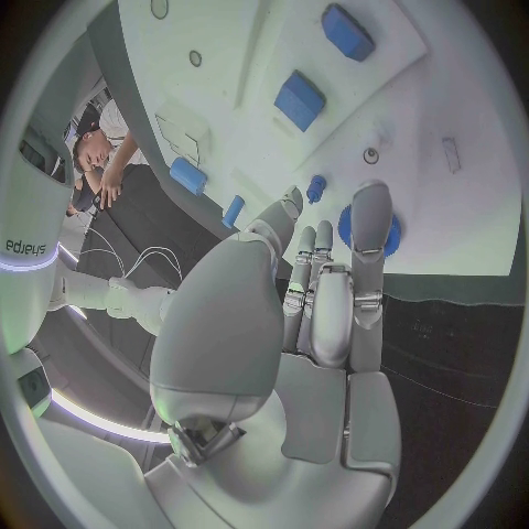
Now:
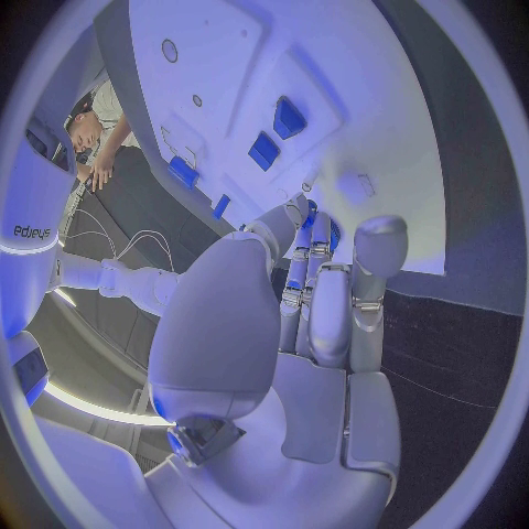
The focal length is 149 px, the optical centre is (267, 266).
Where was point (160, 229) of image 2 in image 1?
[171, 246]
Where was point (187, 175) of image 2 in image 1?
[193, 178]
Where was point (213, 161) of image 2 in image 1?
[221, 151]
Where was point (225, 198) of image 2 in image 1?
[238, 201]
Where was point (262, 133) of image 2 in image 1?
[297, 73]
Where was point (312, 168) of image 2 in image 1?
[374, 129]
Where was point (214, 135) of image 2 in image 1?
[220, 107]
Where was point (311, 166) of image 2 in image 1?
[372, 128]
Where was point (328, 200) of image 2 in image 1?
[392, 182]
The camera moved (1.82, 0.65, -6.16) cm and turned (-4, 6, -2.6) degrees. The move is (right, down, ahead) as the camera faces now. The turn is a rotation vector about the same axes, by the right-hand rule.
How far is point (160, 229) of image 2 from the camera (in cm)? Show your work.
In image 1: (171, 246)
Lens distortion: too large to triangulate
Depth by eye ≈ 114.1 cm
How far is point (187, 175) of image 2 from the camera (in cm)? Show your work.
In image 1: (193, 178)
Lens distortion: too large to triangulate
Depth by eye ≈ 25.7 cm
